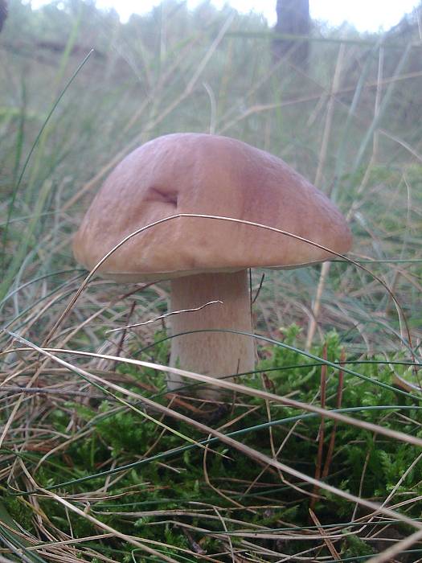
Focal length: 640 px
**Question:** Check whether the width of the mushroom at <206, 241> is under 5.6 inches. True or false?
**Answer:** True.

**Question:** Width of the mushroom stem at <211, 318> please. Report lengths in inches. Reply in plain English.
**Answer:** The mushroom stem at <211, 318> measures 1.2 inches across.

**Question:** Identify whichever of the mushroom stem at <211, 318> and the mushroom at <206, 241> lies farther from the camera. Reply in plain English.
**Answer:** Between the mushroom stem at <211, 318> and the mushroom at <206, 241>, the more distant from the lens is the mushroom stem.

